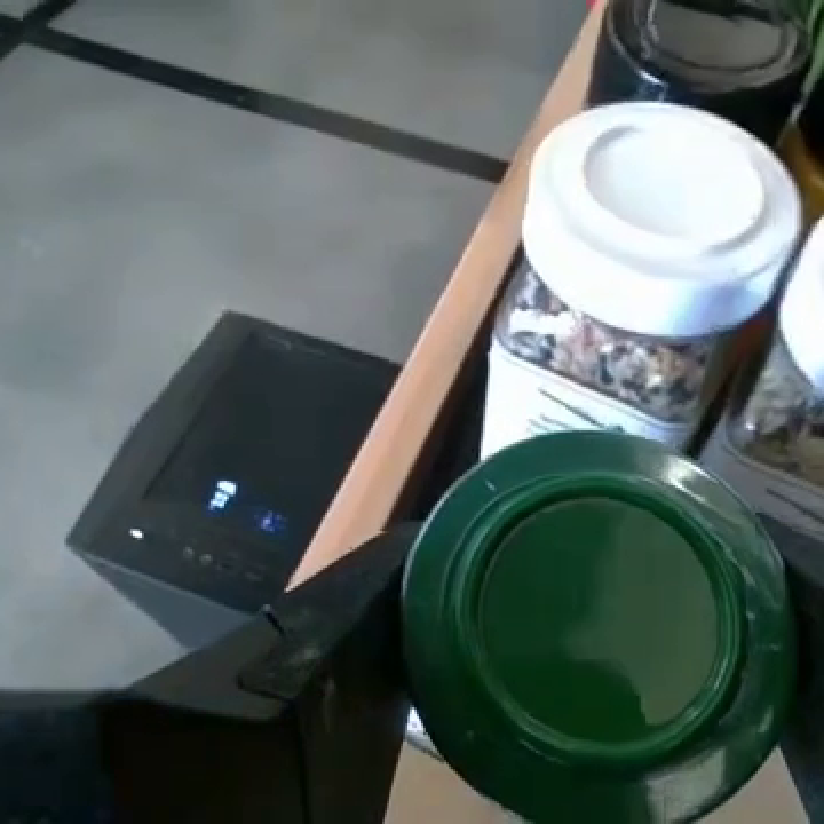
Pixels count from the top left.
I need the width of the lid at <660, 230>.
4.3cm.
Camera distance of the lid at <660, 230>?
11.6cm.
